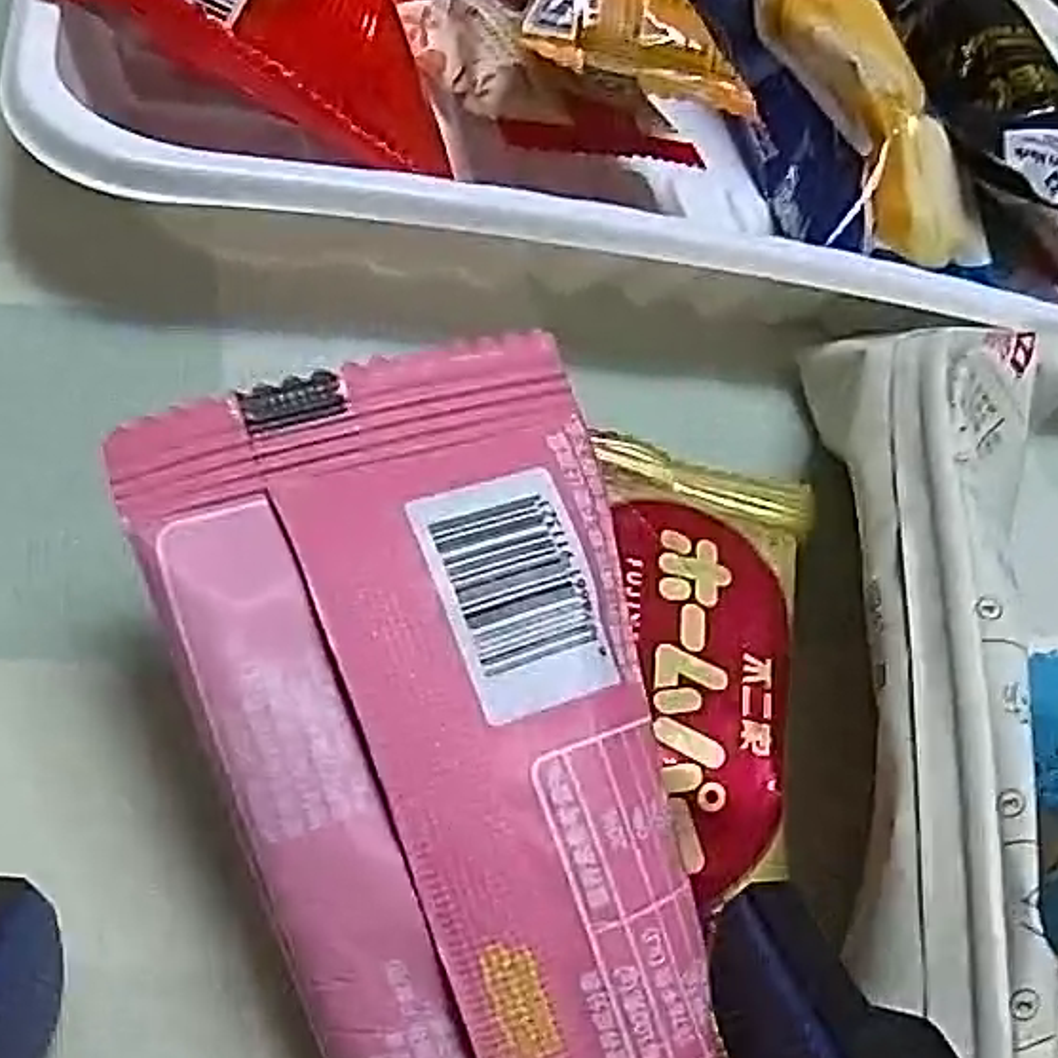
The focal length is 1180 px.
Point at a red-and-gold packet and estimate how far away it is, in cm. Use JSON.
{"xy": [709, 544], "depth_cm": 16.3}
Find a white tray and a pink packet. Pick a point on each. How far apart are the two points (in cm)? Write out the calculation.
White tray: pixel (635, 219), depth ≈ 18.9 cm
Pink packet: pixel (394, 629), depth ≈ 12.3 cm
Offset across the image ≈ 8.0 cm
Depth offset = 18.9 - 12.3 = 6.6 cm
Distance = sqrt(offset across the image^2 + depth offset^2) = sqrt(8.0^2 + 6.6^2) = 10.4 cm
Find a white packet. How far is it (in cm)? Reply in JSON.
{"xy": [920, 415], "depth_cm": 17.2}
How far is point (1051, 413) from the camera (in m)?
0.243
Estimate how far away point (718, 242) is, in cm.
19.2
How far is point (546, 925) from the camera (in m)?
0.119
